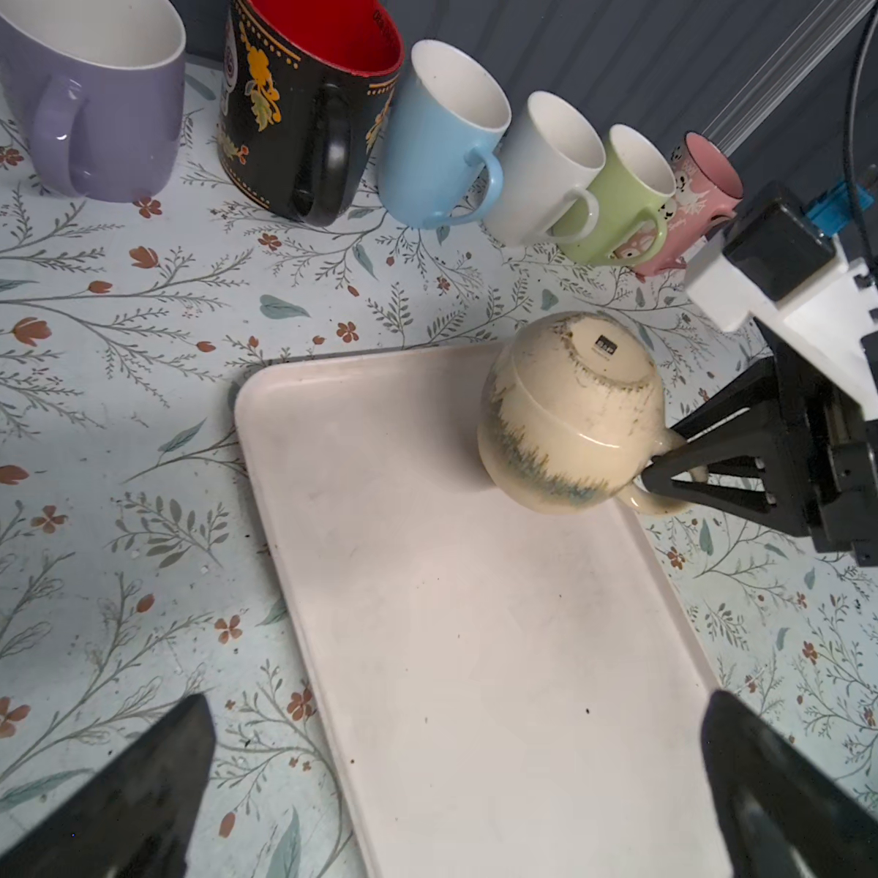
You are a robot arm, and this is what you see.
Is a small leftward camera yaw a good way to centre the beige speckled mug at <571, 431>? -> No.
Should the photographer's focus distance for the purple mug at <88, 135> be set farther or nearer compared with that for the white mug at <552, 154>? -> Nearer.
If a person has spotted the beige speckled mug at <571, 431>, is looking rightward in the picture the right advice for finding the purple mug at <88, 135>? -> No.
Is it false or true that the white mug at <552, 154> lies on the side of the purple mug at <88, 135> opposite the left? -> True.
